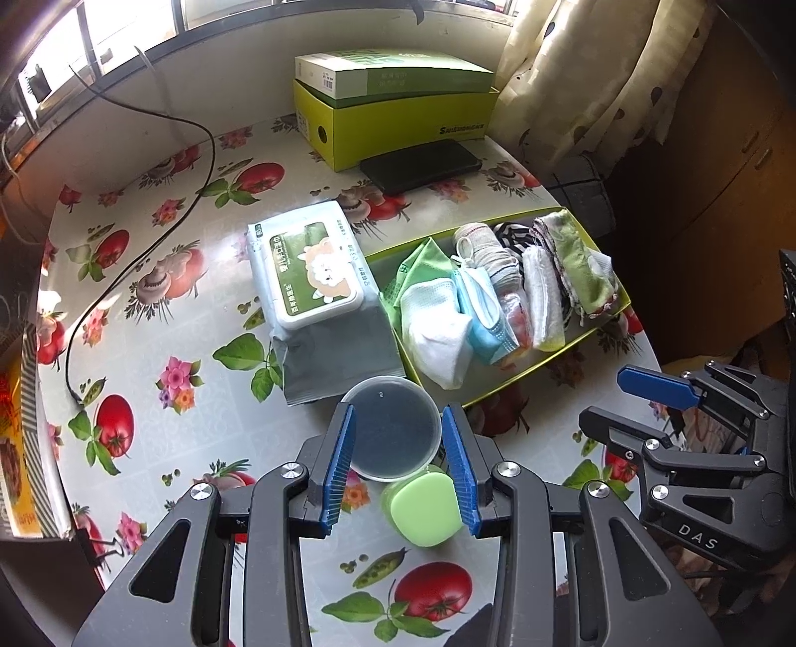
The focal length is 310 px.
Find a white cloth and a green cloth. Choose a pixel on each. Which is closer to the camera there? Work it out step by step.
White cloth: at (435, 329), depth ≈ 22.5 cm
Green cloth: at (592, 288), depth ≈ 24.8 cm
Compare the depths: 22.5 < 24.8
Closer to the camera: white cloth
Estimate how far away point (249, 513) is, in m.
0.06
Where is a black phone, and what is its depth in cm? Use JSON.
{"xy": [399, 171], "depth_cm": 35.3}
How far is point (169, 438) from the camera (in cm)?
21.7
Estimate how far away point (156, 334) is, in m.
0.25
